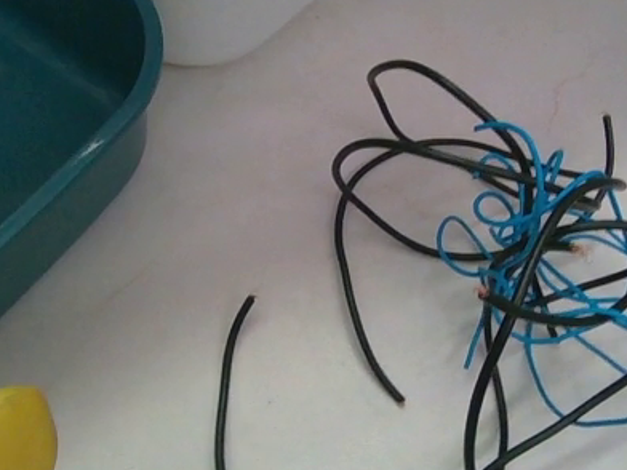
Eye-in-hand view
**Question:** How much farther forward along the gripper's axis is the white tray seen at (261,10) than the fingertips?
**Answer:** 7.3in.

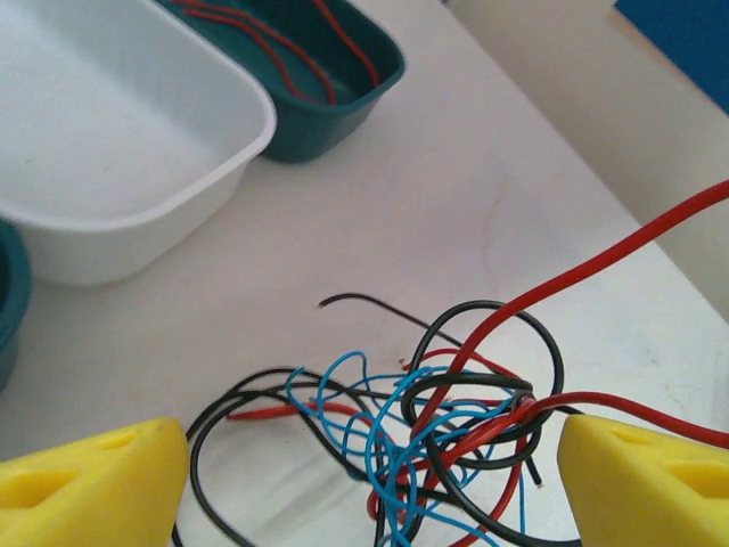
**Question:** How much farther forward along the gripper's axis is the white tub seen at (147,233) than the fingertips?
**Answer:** 4.5in.

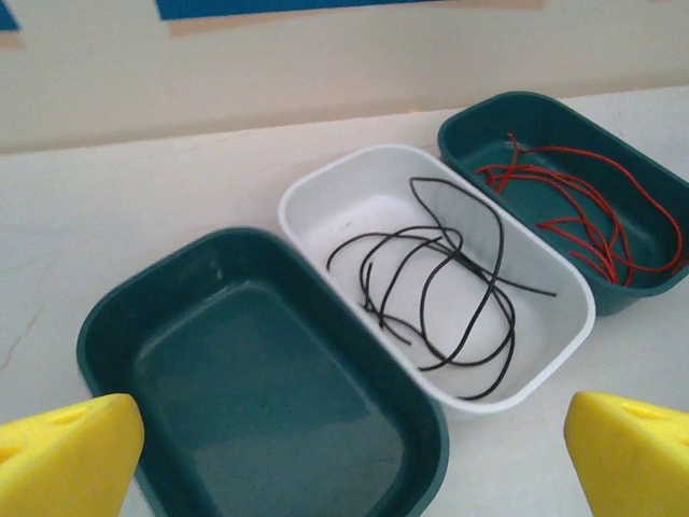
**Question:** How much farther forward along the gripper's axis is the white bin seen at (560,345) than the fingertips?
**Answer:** 7.1in.

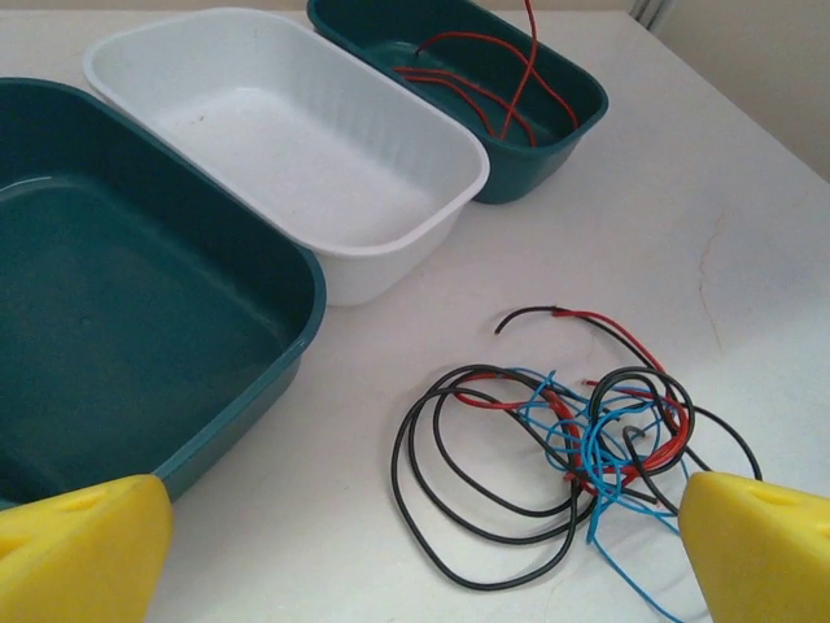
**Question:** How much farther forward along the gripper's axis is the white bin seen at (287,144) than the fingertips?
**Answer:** 13.3in.

